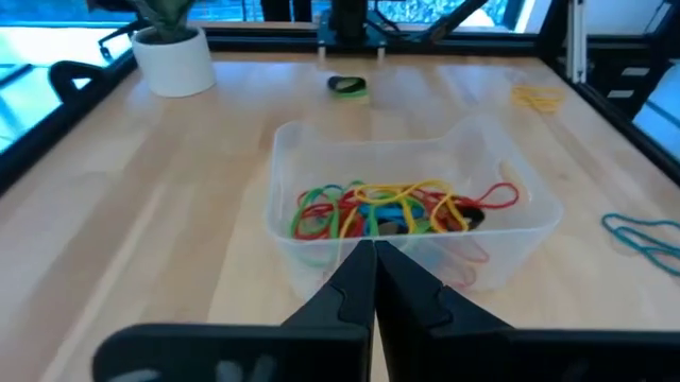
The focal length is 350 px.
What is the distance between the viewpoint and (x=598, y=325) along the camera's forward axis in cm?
25.0

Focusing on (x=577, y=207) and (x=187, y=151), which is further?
(x=187, y=151)

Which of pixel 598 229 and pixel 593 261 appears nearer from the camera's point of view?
pixel 593 261

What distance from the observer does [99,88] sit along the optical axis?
48.9cm

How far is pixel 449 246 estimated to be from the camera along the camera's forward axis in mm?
216

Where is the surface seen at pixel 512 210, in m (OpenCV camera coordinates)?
(0.139, 0.013, 0.281)

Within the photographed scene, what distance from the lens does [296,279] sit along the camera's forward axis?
241 millimetres

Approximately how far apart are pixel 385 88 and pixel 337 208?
0.298 metres

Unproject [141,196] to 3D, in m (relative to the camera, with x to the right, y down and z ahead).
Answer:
(-0.201, 0.002, 0.341)

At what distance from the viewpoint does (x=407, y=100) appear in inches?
19.66

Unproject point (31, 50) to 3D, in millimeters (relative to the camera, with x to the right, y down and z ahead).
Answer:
(-2437, -1133, 2667)

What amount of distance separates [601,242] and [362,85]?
0.361 metres

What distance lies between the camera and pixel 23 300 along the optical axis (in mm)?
255

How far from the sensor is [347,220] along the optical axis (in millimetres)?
283

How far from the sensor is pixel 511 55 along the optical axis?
0.636 m

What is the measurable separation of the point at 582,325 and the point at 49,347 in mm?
375

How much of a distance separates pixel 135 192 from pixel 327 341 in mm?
375

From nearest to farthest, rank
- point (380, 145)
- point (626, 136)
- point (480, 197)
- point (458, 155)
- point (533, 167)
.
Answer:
point (480, 197) < point (380, 145) < point (458, 155) < point (533, 167) < point (626, 136)

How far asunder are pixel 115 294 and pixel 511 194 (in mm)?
323

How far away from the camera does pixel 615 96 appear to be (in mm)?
672

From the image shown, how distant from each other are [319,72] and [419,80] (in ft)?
0.534

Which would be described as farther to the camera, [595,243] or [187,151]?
[187,151]

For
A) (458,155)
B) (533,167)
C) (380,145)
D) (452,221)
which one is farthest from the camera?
(533,167)
